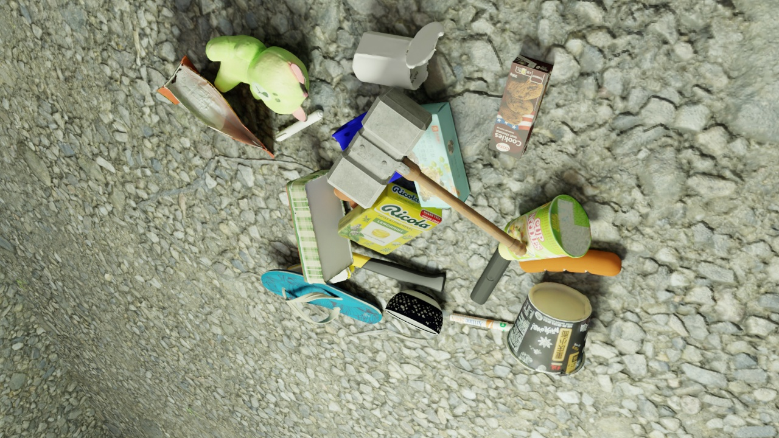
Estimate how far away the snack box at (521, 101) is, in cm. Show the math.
Edge pixels: (535, 59), (506, 154)
True size across the line of sight: about 14.5 cm
Apparent size = sqrt((535 - 506)^2 + (154 - 59)^2) = 99 px
Focal length: about 560 px
Distance from the camera = focal length * true size / apparent size = 560 * 14.5 / 99 = 82.0 cm
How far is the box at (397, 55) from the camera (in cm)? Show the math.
Edge pixels: (353, 55), (432, 55)
True size across the line of sight: about 11.5 cm
Apparent size = 432 - 353 = 79 px
Distance from the camera = focal length * true size / apparent size = 560 * 11.5 / 79 = 81.5 cm
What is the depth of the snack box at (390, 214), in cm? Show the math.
Edge pixels: (338, 233), (442, 212)
True size across the line of sight: about 19.4 cm
Apparent size = sqrt((442 - 338)^2 + (233 - 212)^2) = 106 px
Distance from the camera = focal length * true size / apparent size = 560 * 19.4 / 106 = 102.5 cm
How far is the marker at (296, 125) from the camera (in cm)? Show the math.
Edge pixels: (275, 139), (323, 112)
True size across the line of sight: about 10.5 cm
Apparent size = sqrt((323 - 275)^2 + (139 - 112)^2) = 55 px
Distance from the camera = focal length * true size / apparent size = 560 * 10.5 / 55 = 106.9 cm
